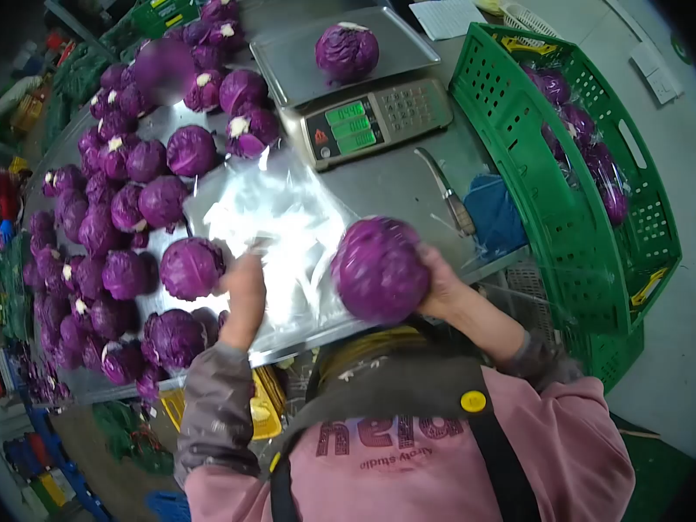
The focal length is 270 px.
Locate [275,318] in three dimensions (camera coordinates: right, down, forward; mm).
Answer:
(-134, 109, 479)

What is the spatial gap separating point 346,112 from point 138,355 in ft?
2.326

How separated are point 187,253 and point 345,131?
359mm

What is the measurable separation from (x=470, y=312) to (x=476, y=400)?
118 millimetres

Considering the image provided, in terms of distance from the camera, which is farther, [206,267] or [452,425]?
[206,267]

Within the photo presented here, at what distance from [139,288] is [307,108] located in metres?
0.555

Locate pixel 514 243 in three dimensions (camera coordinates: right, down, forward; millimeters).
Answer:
(339, -38, 464)

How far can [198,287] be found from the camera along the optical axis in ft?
1.336

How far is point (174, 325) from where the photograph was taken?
1.309ft

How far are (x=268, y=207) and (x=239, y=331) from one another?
26.0 centimetres

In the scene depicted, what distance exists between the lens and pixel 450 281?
0.272 m

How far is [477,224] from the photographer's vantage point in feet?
1.686

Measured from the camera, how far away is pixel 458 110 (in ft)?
1.704

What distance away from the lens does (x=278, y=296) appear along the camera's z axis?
486 mm

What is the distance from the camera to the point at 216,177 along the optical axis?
49.1cm

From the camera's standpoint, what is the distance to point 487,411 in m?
0.185

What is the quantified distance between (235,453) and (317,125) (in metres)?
0.535

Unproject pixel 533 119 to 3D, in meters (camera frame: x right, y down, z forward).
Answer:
(0.318, -0.241, 0.323)

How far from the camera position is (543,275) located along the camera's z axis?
427 millimetres
